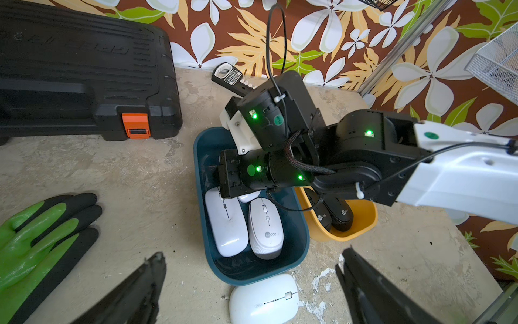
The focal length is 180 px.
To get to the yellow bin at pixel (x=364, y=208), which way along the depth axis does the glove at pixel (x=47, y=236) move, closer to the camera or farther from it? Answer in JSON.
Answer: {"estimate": "farther"}
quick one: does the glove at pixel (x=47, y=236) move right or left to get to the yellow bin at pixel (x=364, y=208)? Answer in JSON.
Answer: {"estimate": "right"}
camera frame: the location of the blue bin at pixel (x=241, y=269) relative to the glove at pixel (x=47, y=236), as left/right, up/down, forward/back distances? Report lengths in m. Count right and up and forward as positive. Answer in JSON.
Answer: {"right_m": 0.232, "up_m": -0.074, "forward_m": 0.067}
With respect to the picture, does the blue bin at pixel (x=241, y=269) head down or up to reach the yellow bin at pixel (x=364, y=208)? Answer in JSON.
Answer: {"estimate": "up"}
